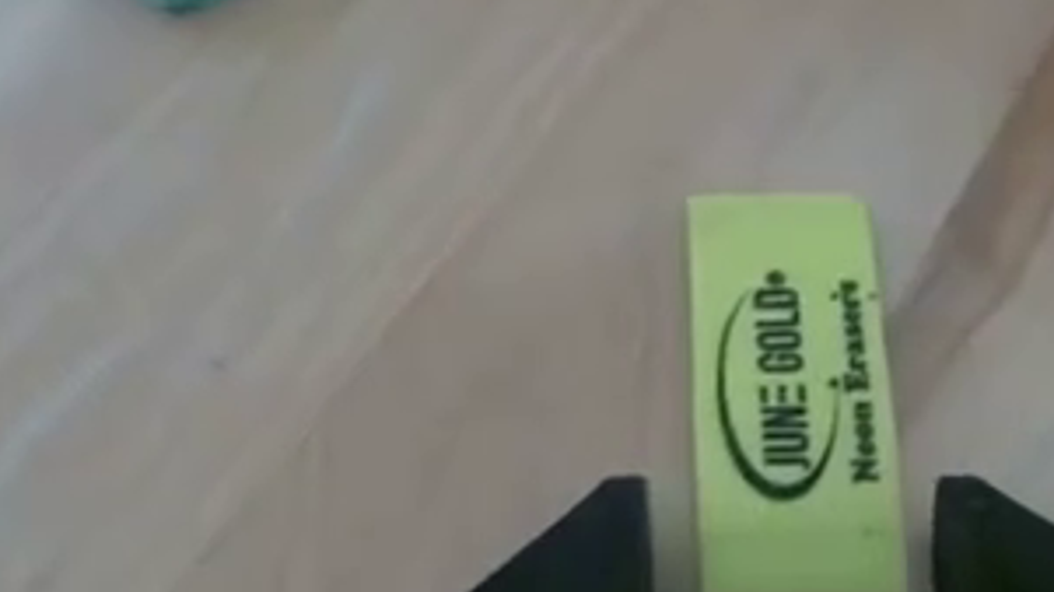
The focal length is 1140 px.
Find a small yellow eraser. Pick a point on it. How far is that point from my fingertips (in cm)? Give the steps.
Where the fingertips would meet: pixel (796, 538), depth ≈ 11.0 cm
Small yellow eraser: pixel (803, 551), depth ≈ 10.1 cm
Forward = object depth - fingertip depth = 10.1 - 11.0 = -0.9 cm
Right of the fingertips ≈ 0.0 cm
Down from the fingertips ≈ 0.0 cm
Straight-line distance = sqrt(forward^2 + right^2 + down^2) = sqrt((-0.9)^2 + 0.0^2 + 0.0^2) = 0.9 cm
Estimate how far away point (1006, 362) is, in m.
0.11
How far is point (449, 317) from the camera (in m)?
0.12
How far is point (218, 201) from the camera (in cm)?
12.8
